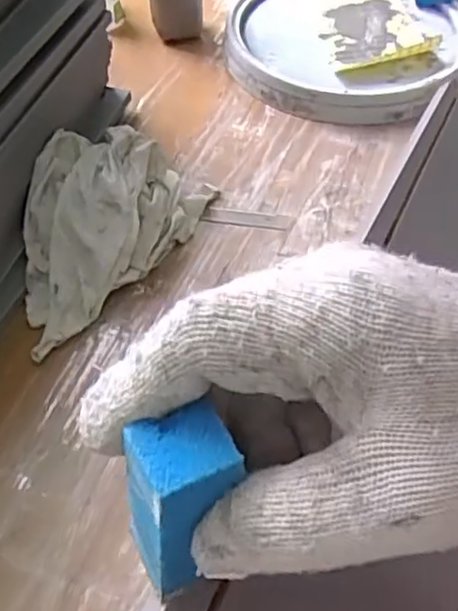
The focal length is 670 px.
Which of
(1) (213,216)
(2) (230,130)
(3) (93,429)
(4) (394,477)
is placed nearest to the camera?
(4) (394,477)

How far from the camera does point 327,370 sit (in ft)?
0.534

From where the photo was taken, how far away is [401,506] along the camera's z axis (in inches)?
6.29

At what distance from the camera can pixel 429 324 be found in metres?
0.164

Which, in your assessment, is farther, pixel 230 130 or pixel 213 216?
pixel 230 130

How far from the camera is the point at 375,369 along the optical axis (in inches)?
6.33

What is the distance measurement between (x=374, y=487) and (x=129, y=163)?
0.459m

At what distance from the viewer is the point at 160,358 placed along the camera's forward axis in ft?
0.562

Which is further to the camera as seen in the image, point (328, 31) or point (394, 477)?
point (328, 31)

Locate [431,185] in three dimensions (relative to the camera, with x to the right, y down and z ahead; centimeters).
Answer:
(19.5, -11.6, 62.9)

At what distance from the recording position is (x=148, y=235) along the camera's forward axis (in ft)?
1.895

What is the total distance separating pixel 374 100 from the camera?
2.274ft

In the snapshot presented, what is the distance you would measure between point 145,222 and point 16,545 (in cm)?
26.7

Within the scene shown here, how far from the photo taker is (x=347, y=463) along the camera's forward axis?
0.166 meters

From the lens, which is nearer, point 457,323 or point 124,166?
point 457,323

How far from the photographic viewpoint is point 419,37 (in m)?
0.782

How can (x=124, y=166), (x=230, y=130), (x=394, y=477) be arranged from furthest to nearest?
(x=230, y=130) > (x=124, y=166) > (x=394, y=477)

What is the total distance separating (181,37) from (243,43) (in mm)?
88

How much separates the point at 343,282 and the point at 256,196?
1.634ft

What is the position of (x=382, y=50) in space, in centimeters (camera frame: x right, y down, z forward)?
(18.3, -30.4, 76.8)

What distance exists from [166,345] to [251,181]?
508 mm

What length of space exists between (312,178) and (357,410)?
0.518m

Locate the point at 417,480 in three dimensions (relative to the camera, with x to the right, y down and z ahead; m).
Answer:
(0.045, 0.041, 0.160)
